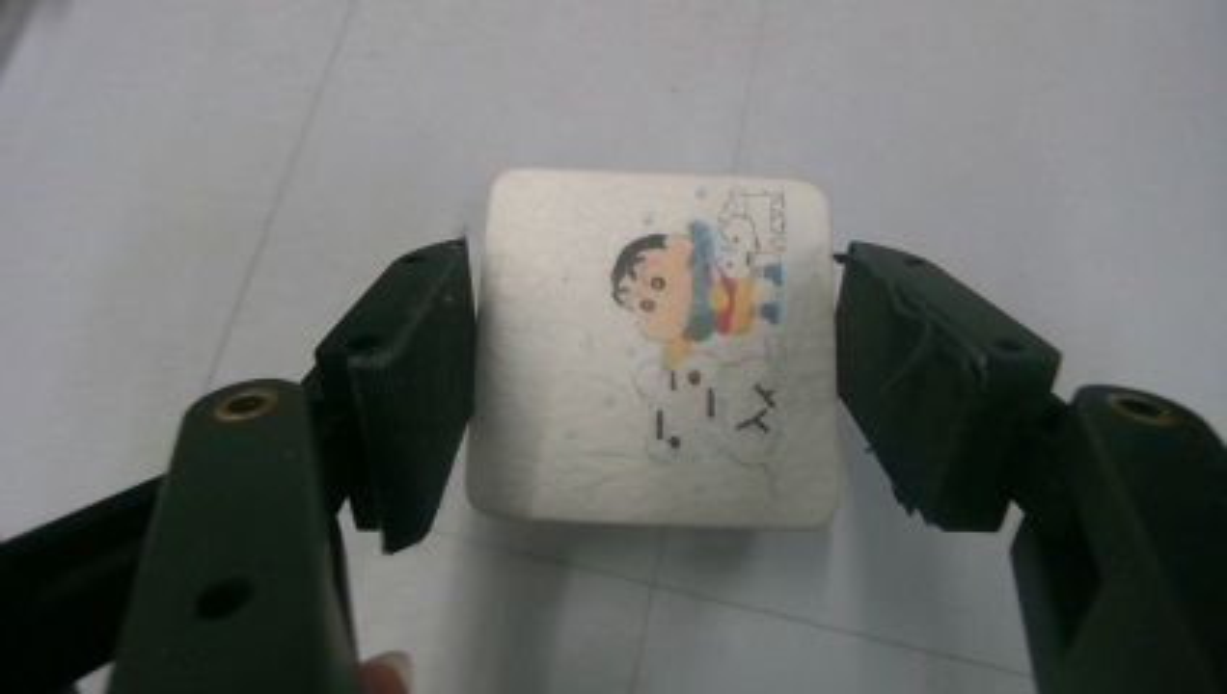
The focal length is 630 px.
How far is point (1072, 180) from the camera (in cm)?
12.9
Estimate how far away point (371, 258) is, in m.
0.129
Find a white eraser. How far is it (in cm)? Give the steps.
Pixel: (658, 348)
Endpoints: (479, 343), (834, 354)
Size in pixels = √((834 - 479)² + (354 - 343)²) = 355 px
Real size ≈ 5.5 cm
Depth = focal length · real size / size in pixels = 630 · 5.5 / 355 = 9.8 cm
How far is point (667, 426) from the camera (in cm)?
9.4
